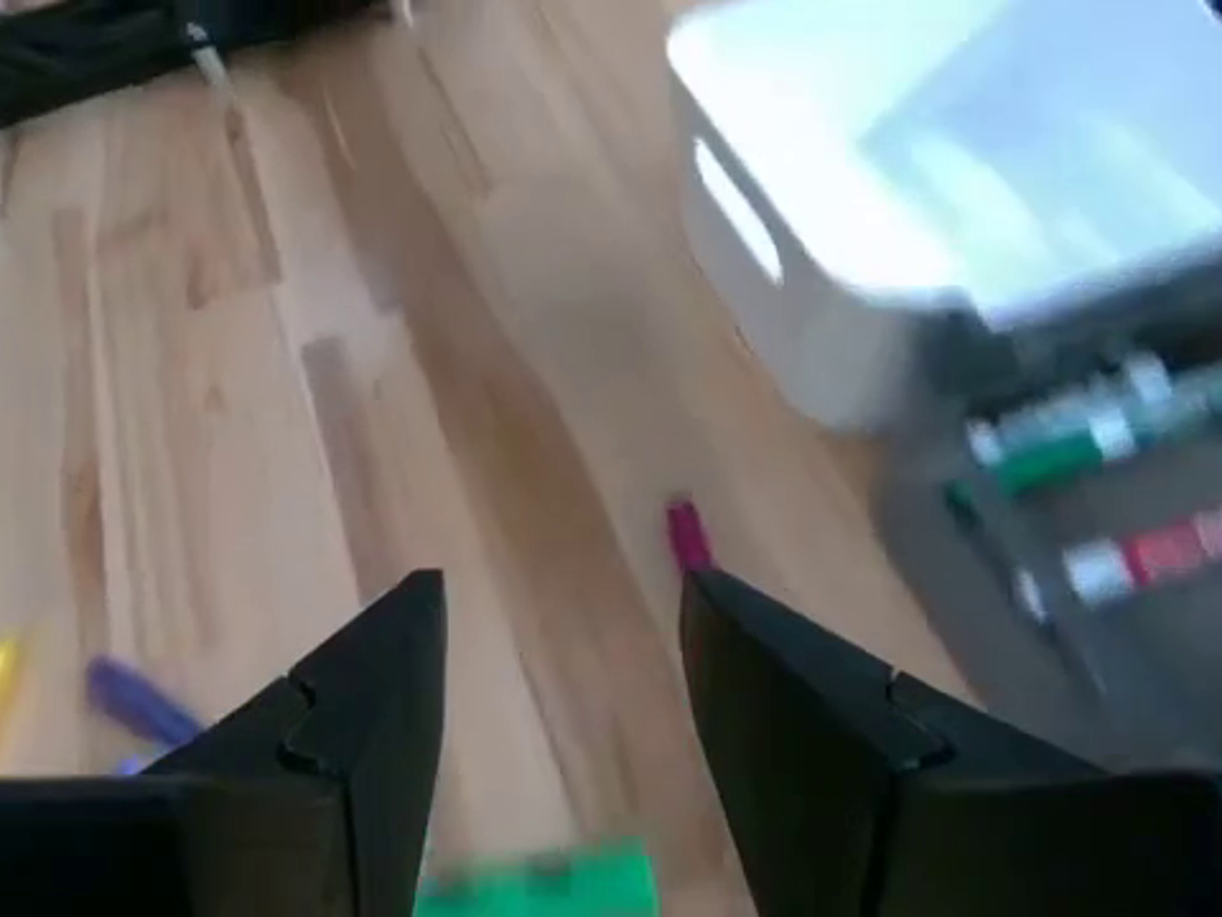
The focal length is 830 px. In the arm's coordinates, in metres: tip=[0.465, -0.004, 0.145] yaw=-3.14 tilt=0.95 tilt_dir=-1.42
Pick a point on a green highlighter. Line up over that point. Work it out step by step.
Green highlighter: pixel (584, 882)
Going straight down, the gripper lands at: (634, 813)
Offset right in the picture ≈ -0.014 m
Offset up in the picture ≈ -0.019 m
Picture right, in the arm's axes = (cos(yaw), sin(yaw)) = (cos(-3.14), sin(-3.14)) = (-1.000, -0.002)
Picture up, in the arm's axes = (-sin(yaw), cos(yaw)) = (0.002, -1.000)
Move = offset right × picture right + offset up × picture up = -0.014 × (-1.000, -0.002) + (-0.019) × (0.002, -1.000) = (0.014, 0.019) m
New position = tip + move = (0.465, -0.004) + (0.014, 0.019) = (0.479, 0.015) m
Distance to move = √(0.014² + 0.019²) = 0.024 m
Lined up to begin with (within 0.02 m)? 0.024 ≥ 0.02, so no
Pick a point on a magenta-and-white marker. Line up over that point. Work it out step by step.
Magenta-and-white marker: pixel (1116, 564)
Going straight down, the gripper lands at: (634, 813)
Offset right in the picture ≈ 0.145 m
Offset up in the picture ≈ 0.062 m
Picture right, in the arm's axes = (cos(yaw), sin(yaw)) = (cos(-3.14), sin(-3.14)) = (-1.000, -0.002)
Picture up, in the arm's axes = (-sin(yaw), cos(yaw)) = (0.002, -1.000)
Move = offset right × picture right + offset up × picture up = 0.145 × (-1.000, -0.002) + 0.062 × (0.002, -1.000) = (-0.145, -0.062) m
New position = tip + move = (0.465, -0.004) + (-0.145, -0.062) = (0.320, -0.066) m
Distance to move = √((-0.145)² + (-0.062)²) = 0.158 m
Lined up to begin with (within 0.02 m)? 0.158 ≥ 0.02, so no
